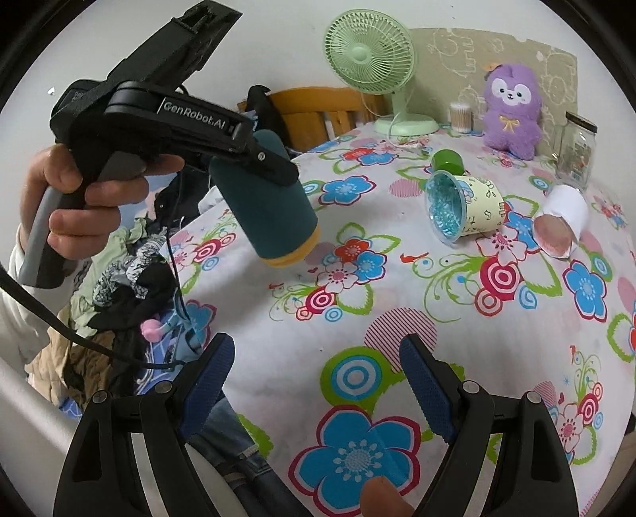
Query: Quick sanity check: the spot at pixel [179, 332] more than 51 cm out from the camera? True or false?
Result: True
Query: What's the camera depth reading for the spot at pixel [115, 346]?
Result: Approximately 58.1 cm
Query: Give the depth of the spot at pixel [344, 212] relative to the camera.
Result: Approximately 31.8 cm
Query: The spot at pixel [144, 302] or the spot at pixel [175, 140]: which one is farther away from the camera?
Result: The spot at pixel [144, 302]
Query: what is distance of the spot at pixel [229, 228] to the camera
Result: Approximately 37.3 cm
Query: Depth reading at the spot at pixel [367, 164]?
Result: Approximately 40.7 cm
Query: I'm wondering how far the spot at pixel [175, 140] is from the spot at pixel [144, 302].
Result: Approximately 82.7 cm
